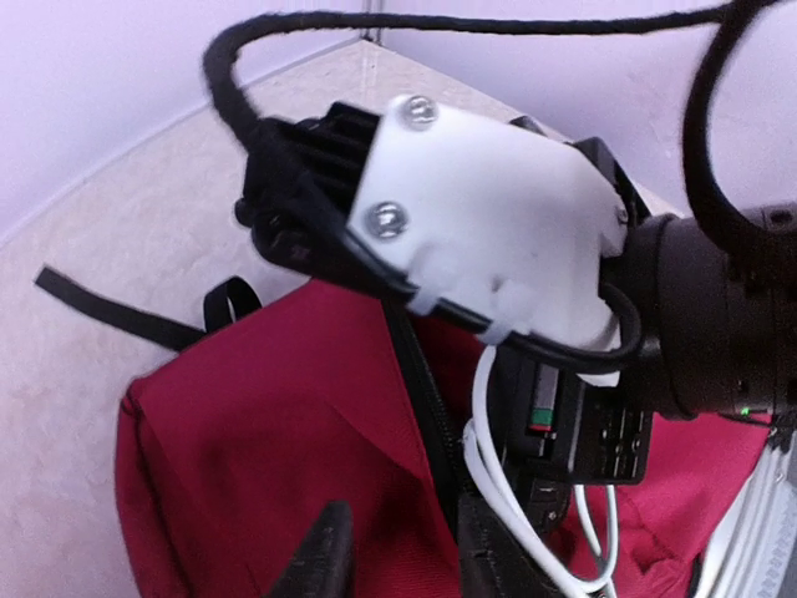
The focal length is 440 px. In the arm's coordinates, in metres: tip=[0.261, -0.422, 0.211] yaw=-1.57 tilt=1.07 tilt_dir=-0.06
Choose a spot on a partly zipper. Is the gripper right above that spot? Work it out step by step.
Partly zipper: at (438, 432)
Where the gripper would land: (372, 553)
Offset right in the picture: about 0.015 m
Offset up in the picture: about 0.032 m
Picture right, in the arm's axes = (cos(yaw), sin(yaw)) = (cos(-1.57), sin(-1.57)) = (0.001, -1.000)
Picture up, in the arm's axes = (-sin(yaw), cos(yaw)) = (1.000, 0.001)
Move = offset right * picture right + offset up * picture up = 0.015 * (0.001, -1.000) + 0.032 * (1.000, 0.001) = (0.032, -0.015) m
Goal = tip + move = (0.261, -0.422) + (0.032, -0.015) = (0.293, -0.437) m
Length of the move = sqrt(0.032^2 + (-0.015)^2) = 0.035 m
Lined up (within 0.02 m)? 0.035 >= 0.02, so no
